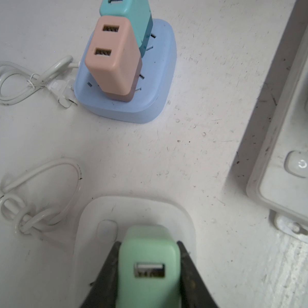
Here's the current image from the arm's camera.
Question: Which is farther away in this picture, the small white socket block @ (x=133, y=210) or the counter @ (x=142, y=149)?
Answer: The counter is deeper.

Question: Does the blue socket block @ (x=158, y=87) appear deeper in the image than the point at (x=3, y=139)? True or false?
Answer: false

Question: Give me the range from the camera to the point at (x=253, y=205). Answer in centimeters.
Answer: 14.8 cm.

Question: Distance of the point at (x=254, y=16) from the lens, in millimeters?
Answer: Roughly 180 mm from the viewpoint.

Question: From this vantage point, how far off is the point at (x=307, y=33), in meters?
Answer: The point at (x=307, y=33) sits about 0.149 m away.

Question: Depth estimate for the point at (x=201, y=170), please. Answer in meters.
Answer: Looks like 0.163 m.

